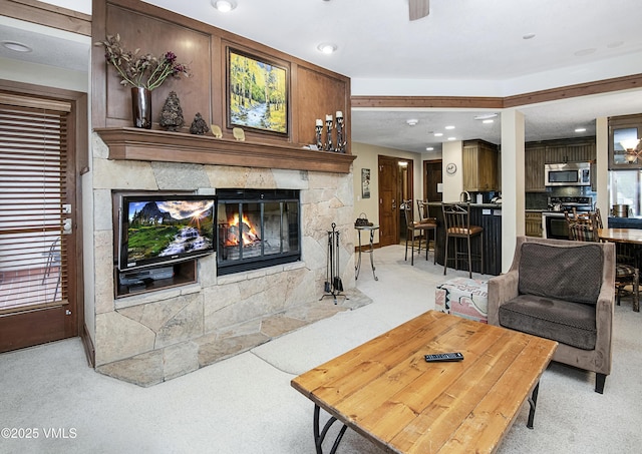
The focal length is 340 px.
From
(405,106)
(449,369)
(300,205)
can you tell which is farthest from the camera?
(405,106)

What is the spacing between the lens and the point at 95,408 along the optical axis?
81.9 inches

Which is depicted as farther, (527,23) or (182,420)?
(527,23)

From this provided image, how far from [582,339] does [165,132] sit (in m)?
3.29

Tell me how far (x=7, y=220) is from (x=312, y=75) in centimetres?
327

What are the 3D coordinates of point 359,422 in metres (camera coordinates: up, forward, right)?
(-0.70, 1.23, 0.14)

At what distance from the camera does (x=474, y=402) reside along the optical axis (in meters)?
1.35

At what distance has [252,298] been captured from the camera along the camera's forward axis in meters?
3.46

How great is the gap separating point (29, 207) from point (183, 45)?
6.27 ft

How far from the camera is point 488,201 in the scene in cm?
812

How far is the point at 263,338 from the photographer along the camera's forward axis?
9.93 feet

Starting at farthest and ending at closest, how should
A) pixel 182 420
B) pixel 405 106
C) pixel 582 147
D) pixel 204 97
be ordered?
pixel 582 147, pixel 405 106, pixel 204 97, pixel 182 420

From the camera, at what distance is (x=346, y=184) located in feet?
14.6

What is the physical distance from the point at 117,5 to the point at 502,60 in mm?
3937

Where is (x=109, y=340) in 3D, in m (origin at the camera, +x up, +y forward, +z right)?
(-0.86, 2.58, -1.60)

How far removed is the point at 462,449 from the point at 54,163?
12.0ft

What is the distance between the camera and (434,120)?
5.39m

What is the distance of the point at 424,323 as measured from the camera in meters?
2.19

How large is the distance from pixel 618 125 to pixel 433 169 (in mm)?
4261

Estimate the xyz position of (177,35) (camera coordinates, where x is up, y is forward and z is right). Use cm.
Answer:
(164, 293, -123)

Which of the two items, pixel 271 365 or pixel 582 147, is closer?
pixel 271 365

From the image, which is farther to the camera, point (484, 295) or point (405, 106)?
point (405, 106)

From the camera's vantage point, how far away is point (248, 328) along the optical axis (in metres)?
3.24
